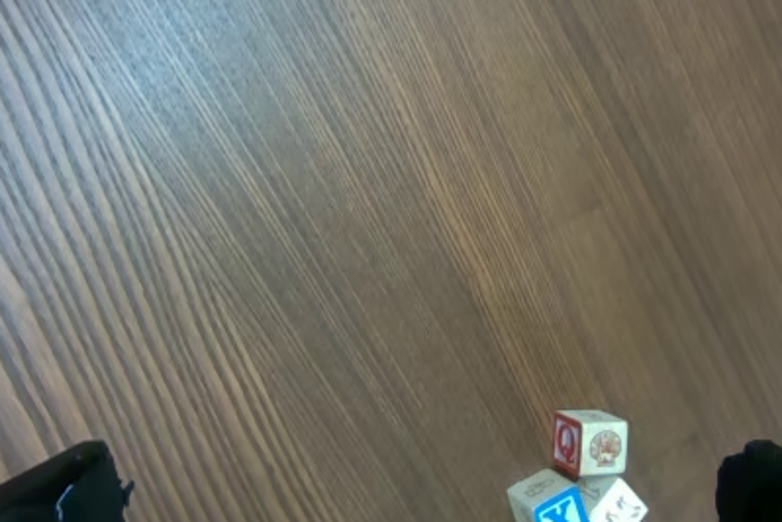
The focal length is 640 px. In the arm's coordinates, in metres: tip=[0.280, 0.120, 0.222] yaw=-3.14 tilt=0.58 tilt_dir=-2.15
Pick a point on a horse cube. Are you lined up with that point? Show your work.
Horse cube: at (592, 434)
Going straight down, the gripper lands at: (264, 326)
Offset right in the image: about 0.174 m
Offset up in the image: about -0.061 m
Image right, in the arm's axes = (cos(yaw), sin(yaw)) = (cos(-3.14), sin(-3.14)) = (-1.000, -0.002)
Image up, in the arm's axes = (-sin(yaw), cos(yaw)) = (0.002, -1.000)
Move = offset right * image right + offset up * image up = 0.174 * (-1.000, -0.002) + (-0.061) * (0.002, -1.000) = (-0.174, 0.061) m
Target = tip + move = (0.280, 0.120) + (-0.174, 0.061) = (0.106, 0.181) m
Length of the move = sqrt((-0.174)^2 + 0.061^2) = 0.184 m
Lined up (within 0.02 m)? 0.184 >= 0.02, so no
